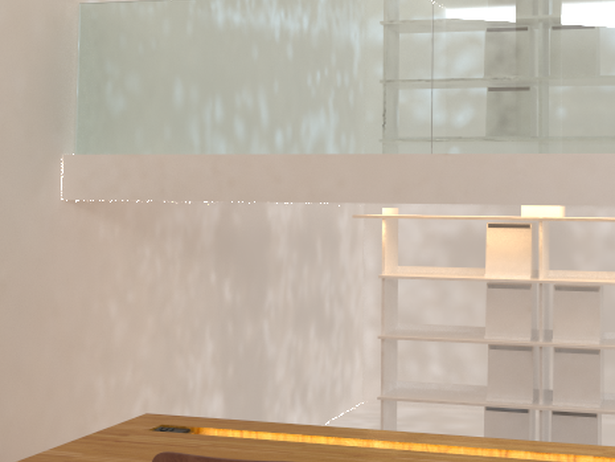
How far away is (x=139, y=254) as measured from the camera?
6.61 m

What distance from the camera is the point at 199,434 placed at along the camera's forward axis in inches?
129

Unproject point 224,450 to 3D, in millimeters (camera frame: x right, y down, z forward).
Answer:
(-212, 558, 3074)

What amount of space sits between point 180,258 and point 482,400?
6.53ft

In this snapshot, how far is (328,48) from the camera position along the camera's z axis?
17.9 feet

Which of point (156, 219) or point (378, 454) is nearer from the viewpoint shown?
point (378, 454)

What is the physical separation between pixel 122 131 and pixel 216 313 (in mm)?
2134

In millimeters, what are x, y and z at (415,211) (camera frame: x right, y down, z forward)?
(990, -183, 10703)

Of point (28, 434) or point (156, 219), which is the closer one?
point (28, 434)

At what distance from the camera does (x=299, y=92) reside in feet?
18.1

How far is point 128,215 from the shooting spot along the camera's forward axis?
6.47m

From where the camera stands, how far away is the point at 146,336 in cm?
672

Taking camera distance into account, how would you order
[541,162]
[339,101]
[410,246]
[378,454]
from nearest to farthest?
[378,454] → [541,162] → [339,101] → [410,246]

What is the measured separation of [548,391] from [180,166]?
2.44 meters

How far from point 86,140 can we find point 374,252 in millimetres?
5290

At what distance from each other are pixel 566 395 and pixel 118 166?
8.65 ft

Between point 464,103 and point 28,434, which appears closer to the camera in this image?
point 464,103

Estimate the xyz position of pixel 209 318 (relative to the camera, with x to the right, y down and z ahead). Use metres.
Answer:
(-0.62, 0.55, 7.56)

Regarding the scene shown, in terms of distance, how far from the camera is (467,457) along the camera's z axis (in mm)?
3009

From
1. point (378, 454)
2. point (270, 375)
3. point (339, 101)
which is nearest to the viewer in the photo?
point (378, 454)

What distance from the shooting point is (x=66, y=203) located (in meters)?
5.85

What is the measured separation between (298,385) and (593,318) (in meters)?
3.45

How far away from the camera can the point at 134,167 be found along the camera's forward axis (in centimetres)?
566
